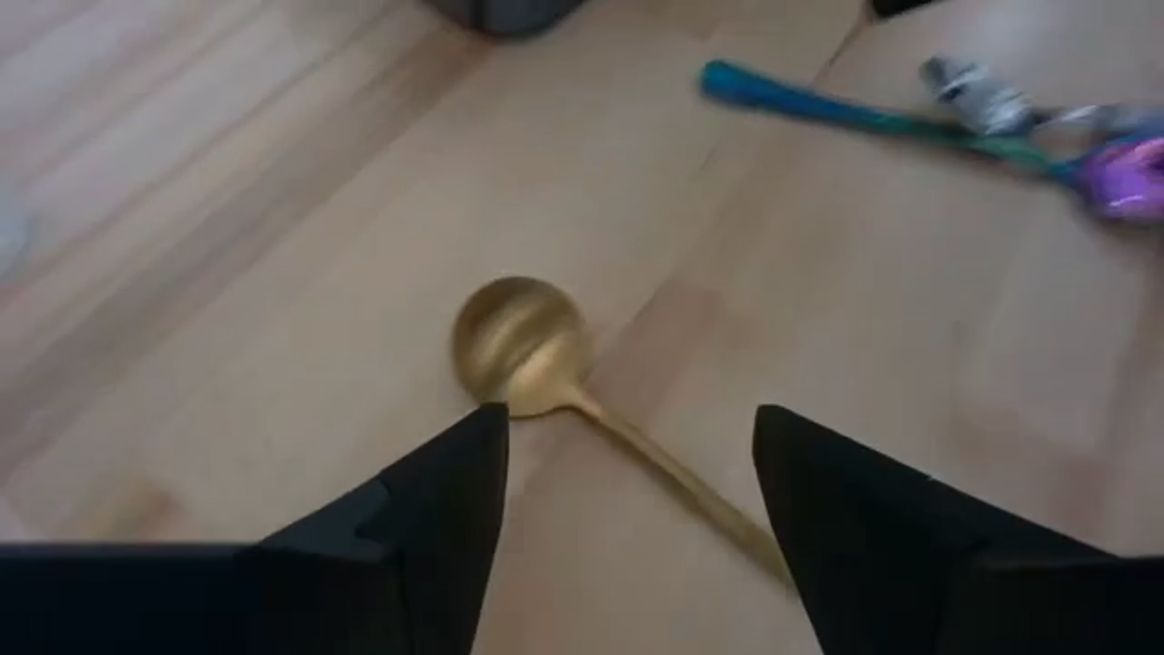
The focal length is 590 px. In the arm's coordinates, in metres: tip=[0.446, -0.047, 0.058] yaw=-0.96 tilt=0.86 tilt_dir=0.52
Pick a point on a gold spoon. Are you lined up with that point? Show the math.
Gold spoon: pixel (519, 333)
Spot straight below the gripper: (602, 505)
Gap right in the image ≈ -0.025 m
Gap up in the image ≈ 0.043 m
Image right, in the arm's axes = (cos(yaw), sin(yaw)) = (cos(-0.96), sin(-0.96)) = (0.574, -0.819)
Image up, in the arm's axes = (-sin(yaw), cos(yaw)) = (0.819, 0.574)
Move = gap right * image right + gap up * image up = -0.025 * (0.574, -0.819) + 0.043 * (0.819, 0.574) = (0.021, 0.045) m
Target = tip + move = (0.446, -0.047) + (0.021, 0.045) = (0.467, -0.002) m
Length of the move = sqrt(0.021^2 + 0.045^2) = 0.050 m
Lined up (within 0.02 m)? 0.050 >= 0.02, so no
